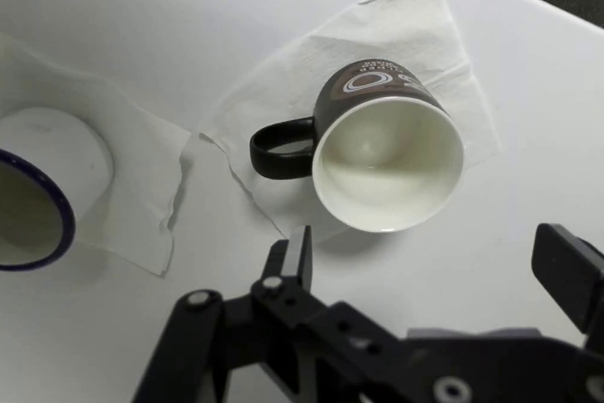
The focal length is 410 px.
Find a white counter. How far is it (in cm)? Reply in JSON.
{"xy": [561, 183], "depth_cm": 35.8}
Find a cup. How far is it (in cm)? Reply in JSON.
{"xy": [55, 148], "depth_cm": 26.0}
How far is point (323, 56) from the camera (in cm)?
28.8
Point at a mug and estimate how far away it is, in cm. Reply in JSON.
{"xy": [376, 86], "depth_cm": 23.2}
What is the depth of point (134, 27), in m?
0.272
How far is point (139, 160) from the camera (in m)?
0.318
